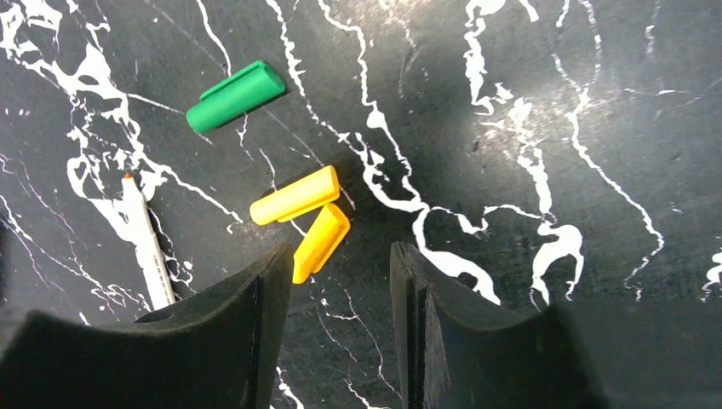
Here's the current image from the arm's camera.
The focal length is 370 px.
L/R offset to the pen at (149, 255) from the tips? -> Left: 9.6 cm
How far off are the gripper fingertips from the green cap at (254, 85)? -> Approximately 7.1 cm
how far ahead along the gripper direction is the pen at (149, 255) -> Approximately 1.7 cm
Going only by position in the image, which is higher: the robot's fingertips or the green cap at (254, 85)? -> The green cap at (254, 85)
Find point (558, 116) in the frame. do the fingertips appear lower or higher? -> Lower
